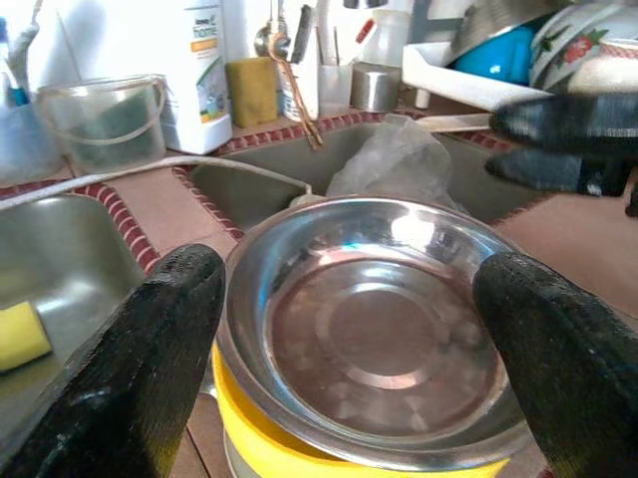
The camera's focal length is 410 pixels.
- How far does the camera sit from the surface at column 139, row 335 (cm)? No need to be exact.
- 6 centimeters
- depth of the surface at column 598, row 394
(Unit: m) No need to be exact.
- 0.06 meters
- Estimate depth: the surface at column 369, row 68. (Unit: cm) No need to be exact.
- 65 centimeters
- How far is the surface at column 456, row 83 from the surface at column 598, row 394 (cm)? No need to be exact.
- 60 centimeters
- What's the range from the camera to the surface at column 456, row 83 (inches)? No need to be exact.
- 23 inches
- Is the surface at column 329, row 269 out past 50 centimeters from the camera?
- No
